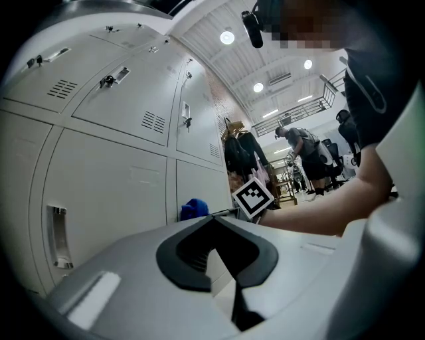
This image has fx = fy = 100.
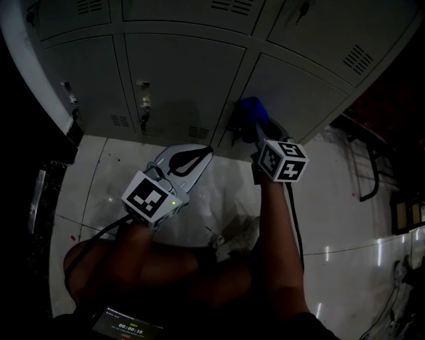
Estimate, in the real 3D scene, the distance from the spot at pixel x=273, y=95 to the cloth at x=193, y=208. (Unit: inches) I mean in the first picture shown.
Roughly 204.9 inches in a straight line.

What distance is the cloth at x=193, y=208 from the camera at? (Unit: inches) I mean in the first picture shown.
Looks like 9.4 inches.

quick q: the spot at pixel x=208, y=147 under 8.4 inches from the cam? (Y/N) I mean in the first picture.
N

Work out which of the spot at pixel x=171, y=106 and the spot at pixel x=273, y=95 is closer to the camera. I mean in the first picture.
The spot at pixel x=171, y=106 is in front.

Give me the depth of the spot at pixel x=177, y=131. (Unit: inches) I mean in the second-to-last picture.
Its depth is about 12.8 inches.

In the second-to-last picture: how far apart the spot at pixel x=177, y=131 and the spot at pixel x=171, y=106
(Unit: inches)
Close to 4.6 inches.

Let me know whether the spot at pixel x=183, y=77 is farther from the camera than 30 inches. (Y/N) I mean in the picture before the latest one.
N

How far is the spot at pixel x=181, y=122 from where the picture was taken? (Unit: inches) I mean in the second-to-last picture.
About 13.8 inches from the camera.

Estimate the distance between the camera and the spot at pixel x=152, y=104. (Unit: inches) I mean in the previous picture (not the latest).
The spot at pixel x=152, y=104 sits about 10.5 inches away.

